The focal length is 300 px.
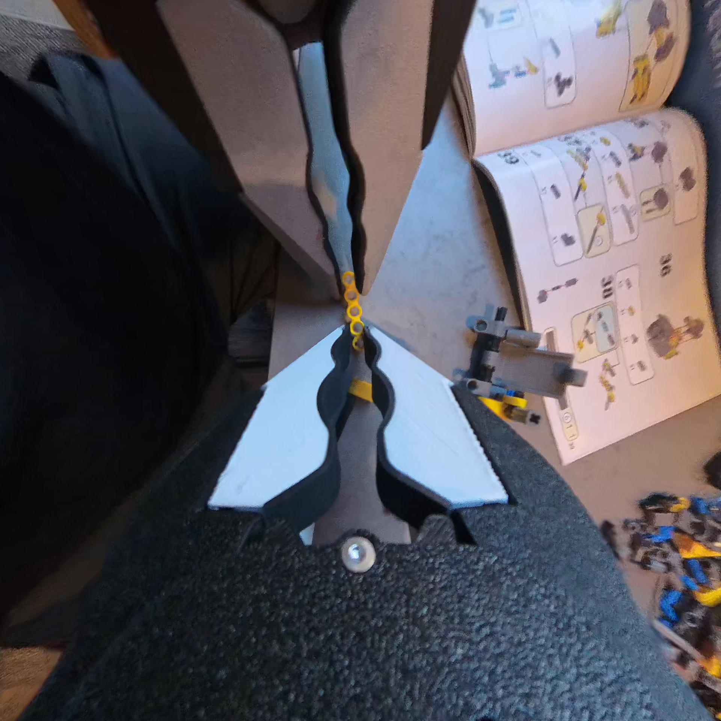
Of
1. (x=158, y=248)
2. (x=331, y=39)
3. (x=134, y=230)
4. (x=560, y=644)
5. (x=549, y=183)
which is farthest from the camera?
(x=158, y=248)

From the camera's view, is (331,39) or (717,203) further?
(717,203)

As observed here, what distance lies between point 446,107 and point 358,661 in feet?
0.720

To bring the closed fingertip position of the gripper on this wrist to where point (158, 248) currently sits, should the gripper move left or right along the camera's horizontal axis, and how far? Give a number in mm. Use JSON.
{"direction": "left", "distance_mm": 140}

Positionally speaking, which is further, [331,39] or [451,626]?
[331,39]

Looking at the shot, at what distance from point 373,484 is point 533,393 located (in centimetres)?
9.8

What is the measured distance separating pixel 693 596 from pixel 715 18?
32.6 cm

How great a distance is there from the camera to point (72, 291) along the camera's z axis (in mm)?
138

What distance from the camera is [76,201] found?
152 millimetres

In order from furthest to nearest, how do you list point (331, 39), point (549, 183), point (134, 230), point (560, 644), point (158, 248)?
point (158, 248), point (134, 230), point (549, 183), point (331, 39), point (560, 644)

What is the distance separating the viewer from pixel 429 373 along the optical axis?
10.3 cm

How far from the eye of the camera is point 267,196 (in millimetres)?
98

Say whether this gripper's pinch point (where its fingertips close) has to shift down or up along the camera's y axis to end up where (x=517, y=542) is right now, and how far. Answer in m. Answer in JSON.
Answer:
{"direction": "down", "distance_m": 0.048}

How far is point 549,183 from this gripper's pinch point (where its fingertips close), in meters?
0.126

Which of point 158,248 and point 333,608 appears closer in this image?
point 333,608

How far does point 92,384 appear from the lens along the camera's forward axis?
145mm

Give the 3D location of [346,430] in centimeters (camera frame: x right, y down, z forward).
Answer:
(-0.7, 3.6, 15.8)

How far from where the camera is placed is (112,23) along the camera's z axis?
65 millimetres

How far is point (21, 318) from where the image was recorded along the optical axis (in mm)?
116

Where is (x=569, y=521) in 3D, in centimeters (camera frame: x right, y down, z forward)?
(4.2, 3.2, 6.1)

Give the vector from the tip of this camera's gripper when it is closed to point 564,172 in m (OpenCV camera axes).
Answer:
(0.107, -0.084, 0.006)

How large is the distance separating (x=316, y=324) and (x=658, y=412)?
21.8cm

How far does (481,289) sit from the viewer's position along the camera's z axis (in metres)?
0.169

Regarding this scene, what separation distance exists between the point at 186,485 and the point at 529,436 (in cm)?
17.6

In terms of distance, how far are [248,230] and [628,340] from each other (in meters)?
0.297

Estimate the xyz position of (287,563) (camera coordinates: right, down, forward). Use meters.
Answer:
(-0.012, 0.034, 0.050)

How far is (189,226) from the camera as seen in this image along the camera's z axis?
25.0cm
